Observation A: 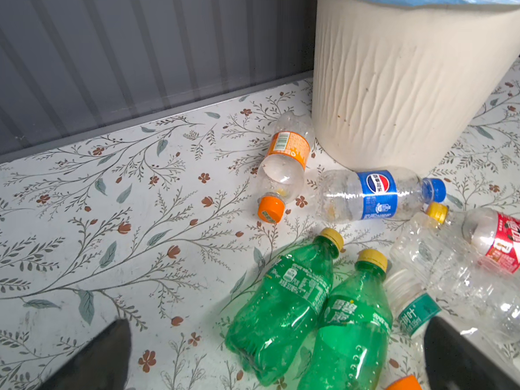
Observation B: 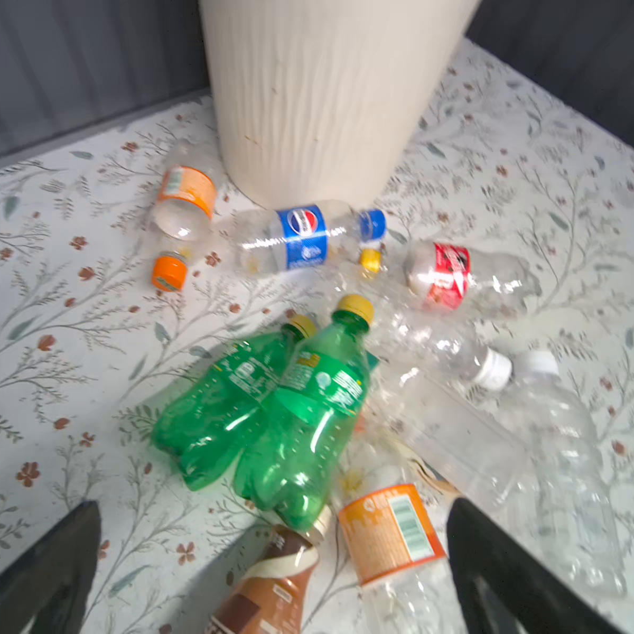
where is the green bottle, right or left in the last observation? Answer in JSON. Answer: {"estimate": "left"}
